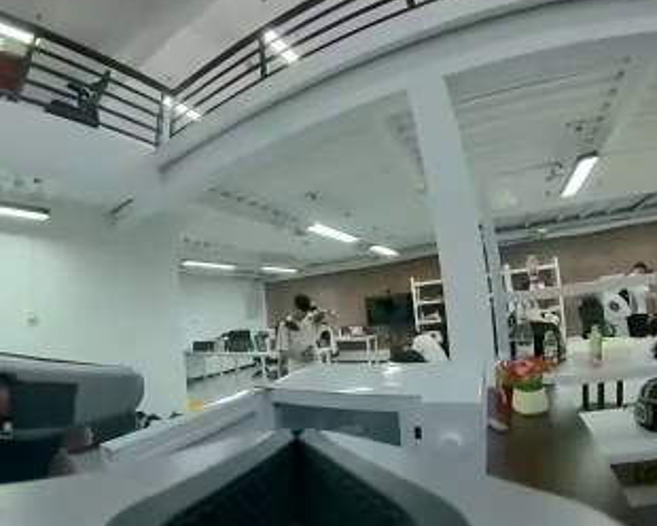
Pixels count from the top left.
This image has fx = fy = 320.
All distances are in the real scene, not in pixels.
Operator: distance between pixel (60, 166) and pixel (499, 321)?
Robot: 3.08 m
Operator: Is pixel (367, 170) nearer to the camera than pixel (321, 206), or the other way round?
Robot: pixel (367, 170)
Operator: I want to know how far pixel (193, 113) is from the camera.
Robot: 2.88 m
